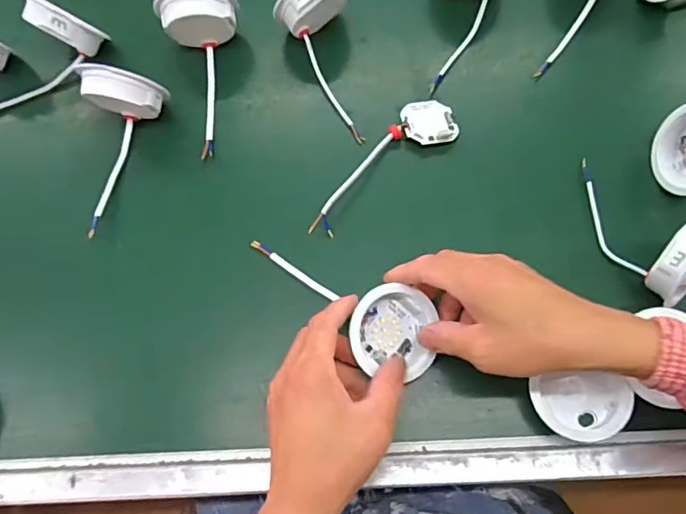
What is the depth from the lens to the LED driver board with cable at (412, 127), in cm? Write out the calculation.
Edges: (307, 231), (454, 117)
Actual size parallel to the image plane ≈ 16.3 cm
Size in pixels = √((454 - 307)² + (231 - 117)²) = 186 px
Focal length ≈ 520 px
Distance from the camera = focal length × actual size / size in pixels = 520 × 16.3 / 186 = 45.6 cm
